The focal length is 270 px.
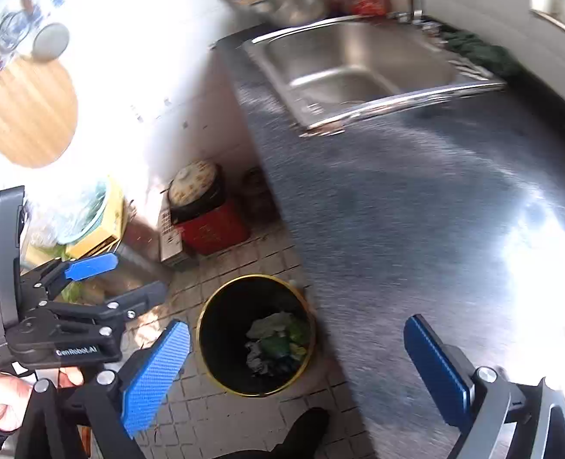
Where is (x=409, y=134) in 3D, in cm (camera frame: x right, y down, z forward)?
(14.9, -11.5, 27.6)

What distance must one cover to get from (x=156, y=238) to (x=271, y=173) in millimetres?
994

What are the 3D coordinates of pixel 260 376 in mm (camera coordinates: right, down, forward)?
(-59, 358, 581)

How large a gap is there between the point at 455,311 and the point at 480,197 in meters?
0.125

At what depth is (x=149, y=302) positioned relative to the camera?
0.514 feet

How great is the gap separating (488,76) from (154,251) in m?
1.250

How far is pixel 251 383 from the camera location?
1.660 ft

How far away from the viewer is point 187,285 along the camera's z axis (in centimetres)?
113.9

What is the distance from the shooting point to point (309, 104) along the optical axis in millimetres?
337

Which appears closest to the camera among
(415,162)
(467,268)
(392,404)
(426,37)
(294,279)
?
(392,404)

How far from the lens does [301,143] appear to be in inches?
12.08

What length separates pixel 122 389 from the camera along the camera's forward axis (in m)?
0.063

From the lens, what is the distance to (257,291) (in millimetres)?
584

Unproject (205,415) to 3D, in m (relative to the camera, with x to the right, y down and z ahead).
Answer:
(-0.312, 0.713, 0.817)

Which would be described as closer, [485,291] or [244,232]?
[485,291]

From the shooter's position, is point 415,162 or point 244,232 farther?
point 244,232

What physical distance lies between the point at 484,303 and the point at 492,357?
4.7 centimetres

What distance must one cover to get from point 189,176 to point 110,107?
1.412ft

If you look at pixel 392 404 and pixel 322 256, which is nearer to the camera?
pixel 392 404

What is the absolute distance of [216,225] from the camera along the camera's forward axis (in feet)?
3.395

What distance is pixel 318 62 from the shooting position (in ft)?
2.092

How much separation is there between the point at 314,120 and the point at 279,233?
2.822ft

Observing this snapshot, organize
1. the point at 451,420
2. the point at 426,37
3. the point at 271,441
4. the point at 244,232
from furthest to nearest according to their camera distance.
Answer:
the point at 244,232
the point at 271,441
the point at 426,37
the point at 451,420
